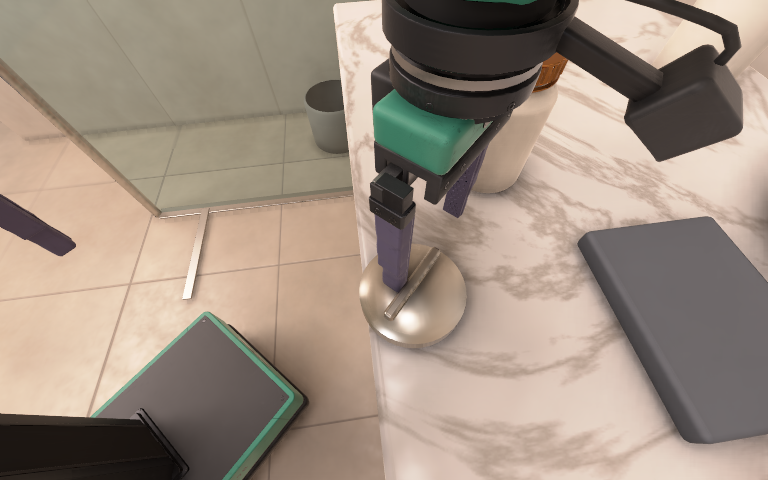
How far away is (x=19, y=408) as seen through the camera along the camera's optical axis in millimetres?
1029

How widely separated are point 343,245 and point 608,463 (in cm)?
118.5

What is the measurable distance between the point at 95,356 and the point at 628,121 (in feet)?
5.172

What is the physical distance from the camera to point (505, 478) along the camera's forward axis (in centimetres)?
20.0

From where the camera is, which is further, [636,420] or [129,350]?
[129,350]

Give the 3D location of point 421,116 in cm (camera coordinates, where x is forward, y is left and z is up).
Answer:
(12.5, -1.5, 5.0)

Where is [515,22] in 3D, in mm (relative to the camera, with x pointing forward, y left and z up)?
(98, -42, 69)

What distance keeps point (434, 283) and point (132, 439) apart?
0.849 m

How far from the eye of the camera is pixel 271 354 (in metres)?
1.105

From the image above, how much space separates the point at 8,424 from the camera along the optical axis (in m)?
0.490

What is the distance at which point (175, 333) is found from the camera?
1151 mm

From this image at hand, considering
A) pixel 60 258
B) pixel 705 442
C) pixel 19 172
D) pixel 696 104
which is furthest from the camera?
pixel 19 172

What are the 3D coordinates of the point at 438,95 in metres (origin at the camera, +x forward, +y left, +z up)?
(0.117, -0.021, 0.055)

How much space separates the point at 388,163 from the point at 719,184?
390 mm

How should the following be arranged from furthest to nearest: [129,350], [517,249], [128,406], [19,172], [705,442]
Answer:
1. [19,172]
2. [129,350]
3. [128,406]
4. [517,249]
5. [705,442]

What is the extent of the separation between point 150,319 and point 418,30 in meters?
1.457

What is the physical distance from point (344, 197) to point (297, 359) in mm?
743

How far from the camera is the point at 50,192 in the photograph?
5.015ft

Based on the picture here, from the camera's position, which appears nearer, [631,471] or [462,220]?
[631,471]

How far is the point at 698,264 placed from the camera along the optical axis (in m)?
0.253

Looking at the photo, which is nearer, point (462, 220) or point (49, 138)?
point (462, 220)

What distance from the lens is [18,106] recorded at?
157.4cm

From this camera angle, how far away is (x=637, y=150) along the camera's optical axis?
35.3 cm
